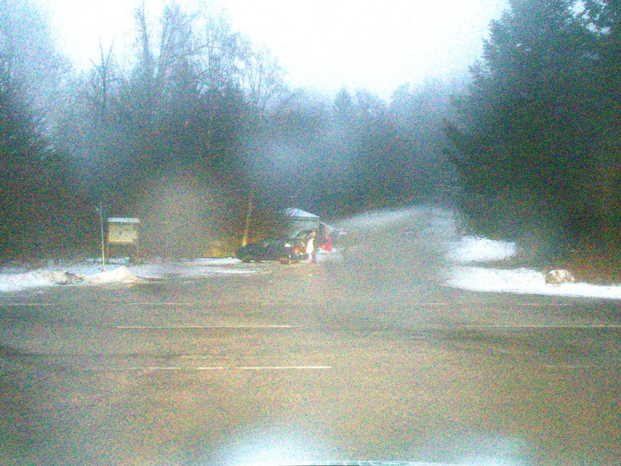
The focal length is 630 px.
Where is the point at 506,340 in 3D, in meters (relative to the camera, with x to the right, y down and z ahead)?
(2.82, 1.48, 8.97)

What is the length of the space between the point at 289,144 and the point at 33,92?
18589 mm

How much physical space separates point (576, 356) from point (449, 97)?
30.8 m

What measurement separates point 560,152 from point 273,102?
17.7 meters

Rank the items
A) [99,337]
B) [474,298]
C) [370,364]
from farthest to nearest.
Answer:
[474,298], [99,337], [370,364]

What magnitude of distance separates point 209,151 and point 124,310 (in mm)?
25420

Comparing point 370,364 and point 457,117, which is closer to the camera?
point 370,364

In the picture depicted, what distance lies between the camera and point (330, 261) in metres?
36.7

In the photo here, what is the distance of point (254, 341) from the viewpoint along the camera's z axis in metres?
9.11

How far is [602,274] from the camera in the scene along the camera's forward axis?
71.3 feet

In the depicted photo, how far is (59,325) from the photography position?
35.3 feet

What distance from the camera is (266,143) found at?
38.3 m

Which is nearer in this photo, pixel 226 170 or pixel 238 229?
pixel 226 170

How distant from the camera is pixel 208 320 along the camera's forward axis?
11219 millimetres

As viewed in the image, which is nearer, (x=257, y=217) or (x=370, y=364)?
(x=370, y=364)

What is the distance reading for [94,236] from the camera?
1171 inches

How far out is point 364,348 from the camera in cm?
870

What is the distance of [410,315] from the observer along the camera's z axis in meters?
12.2

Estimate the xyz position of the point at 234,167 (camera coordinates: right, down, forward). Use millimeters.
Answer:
(-4370, -3574, 36236)

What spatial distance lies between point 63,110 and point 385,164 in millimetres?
43740

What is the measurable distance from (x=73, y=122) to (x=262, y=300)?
15983mm

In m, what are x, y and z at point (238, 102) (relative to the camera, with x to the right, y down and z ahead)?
(-4.25, -7.29, 36.96)

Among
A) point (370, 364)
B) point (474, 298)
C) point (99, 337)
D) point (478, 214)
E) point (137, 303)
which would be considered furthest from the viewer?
point (478, 214)
